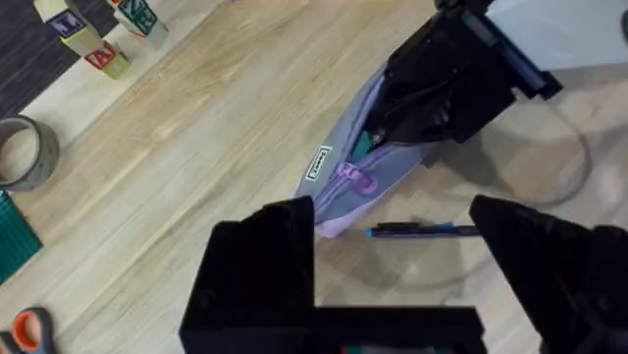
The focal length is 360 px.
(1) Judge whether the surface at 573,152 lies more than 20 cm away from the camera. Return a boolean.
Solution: true
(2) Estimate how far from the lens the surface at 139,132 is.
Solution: approximately 45.8 cm
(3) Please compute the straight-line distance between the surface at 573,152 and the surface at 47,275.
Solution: approximately 63.0 cm
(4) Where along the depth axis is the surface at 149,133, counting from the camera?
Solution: approximately 45.6 cm
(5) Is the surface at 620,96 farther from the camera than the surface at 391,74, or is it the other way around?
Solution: the surface at 620,96
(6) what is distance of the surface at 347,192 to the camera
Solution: approximately 33.8 cm
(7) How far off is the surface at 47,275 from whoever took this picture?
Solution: approximately 43.1 cm
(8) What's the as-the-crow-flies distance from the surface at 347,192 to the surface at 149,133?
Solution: approximately 27.8 cm
